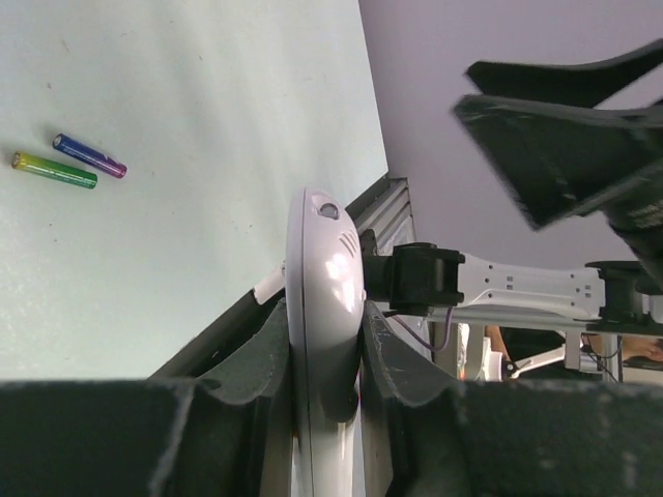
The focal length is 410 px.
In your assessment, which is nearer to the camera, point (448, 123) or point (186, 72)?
point (186, 72)

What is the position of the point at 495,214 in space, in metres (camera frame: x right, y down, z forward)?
(0.300, -0.069, 0.754)

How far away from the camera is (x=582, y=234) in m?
0.705

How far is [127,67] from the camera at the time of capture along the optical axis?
0.280m

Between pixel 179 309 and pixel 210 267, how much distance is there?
0.046m

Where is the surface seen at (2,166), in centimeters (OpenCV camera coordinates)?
(-17.8, -4.6, 21.5)

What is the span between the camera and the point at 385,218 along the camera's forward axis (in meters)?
0.699

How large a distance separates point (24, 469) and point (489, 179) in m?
0.779

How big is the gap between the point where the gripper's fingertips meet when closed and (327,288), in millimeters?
52

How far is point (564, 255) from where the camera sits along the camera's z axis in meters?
0.733

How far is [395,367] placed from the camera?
0.090m

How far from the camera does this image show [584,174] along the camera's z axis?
205mm

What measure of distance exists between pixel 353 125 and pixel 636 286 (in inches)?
16.79

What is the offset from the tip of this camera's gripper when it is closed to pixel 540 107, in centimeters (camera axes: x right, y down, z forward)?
(10.5, -9.1, 5.3)

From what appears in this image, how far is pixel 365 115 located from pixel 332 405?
59.7cm

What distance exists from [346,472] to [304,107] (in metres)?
0.440

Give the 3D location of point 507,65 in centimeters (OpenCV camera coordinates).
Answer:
(12.1, -13.1, 28.3)

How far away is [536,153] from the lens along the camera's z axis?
0.693 ft

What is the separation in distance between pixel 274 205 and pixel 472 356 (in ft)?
3.305

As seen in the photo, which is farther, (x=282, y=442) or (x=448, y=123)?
(x=448, y=123)

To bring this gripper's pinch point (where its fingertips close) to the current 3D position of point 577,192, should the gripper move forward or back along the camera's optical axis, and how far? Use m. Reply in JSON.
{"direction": "forward", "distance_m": 0.060}

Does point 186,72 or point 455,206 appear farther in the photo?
point 455,206

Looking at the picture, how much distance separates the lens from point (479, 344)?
49.28 inches

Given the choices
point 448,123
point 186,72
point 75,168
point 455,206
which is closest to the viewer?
point 75,168

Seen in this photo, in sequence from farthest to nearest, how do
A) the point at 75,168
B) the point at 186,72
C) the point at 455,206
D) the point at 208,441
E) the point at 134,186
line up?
the point at 455,206
the point at 186,72
the point at 134,186
the point at 75,168
the point at 208,441

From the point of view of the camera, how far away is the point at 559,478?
0.030 meters

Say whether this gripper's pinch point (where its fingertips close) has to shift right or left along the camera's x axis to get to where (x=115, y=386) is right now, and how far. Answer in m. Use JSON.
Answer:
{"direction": "left", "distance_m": 0.017}
